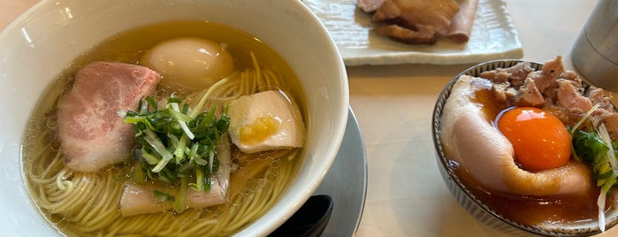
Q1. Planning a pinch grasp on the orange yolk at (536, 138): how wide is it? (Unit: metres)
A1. 0.042 metres.

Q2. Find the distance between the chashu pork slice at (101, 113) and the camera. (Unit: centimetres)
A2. 35.0 centimetres.

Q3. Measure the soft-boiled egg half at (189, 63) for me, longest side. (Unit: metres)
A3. 0.053 metres.

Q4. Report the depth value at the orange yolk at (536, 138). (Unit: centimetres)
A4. 34.3 centimetres.

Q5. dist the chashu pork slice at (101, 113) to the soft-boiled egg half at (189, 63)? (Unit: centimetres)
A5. 5.7 centimetres.

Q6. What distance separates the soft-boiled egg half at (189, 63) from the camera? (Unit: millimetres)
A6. 377 millimetres.

